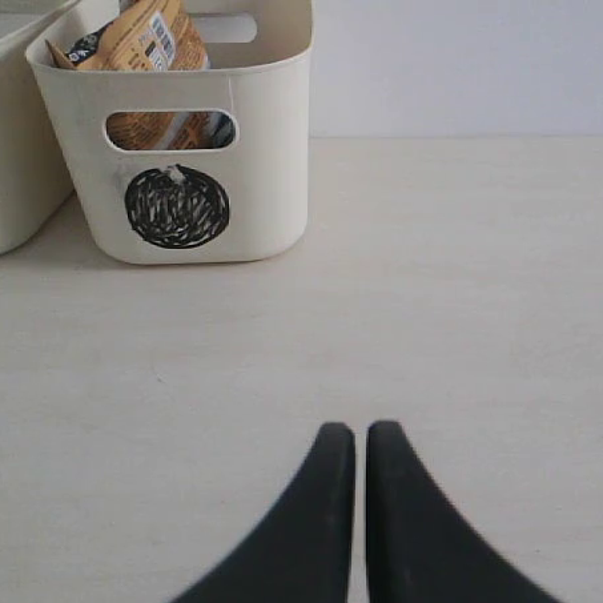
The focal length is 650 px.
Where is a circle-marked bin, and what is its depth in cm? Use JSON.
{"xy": [232, 202], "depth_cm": 44.0}
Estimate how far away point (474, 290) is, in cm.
45.0
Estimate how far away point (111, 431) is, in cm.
34.7
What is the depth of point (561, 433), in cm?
34.6
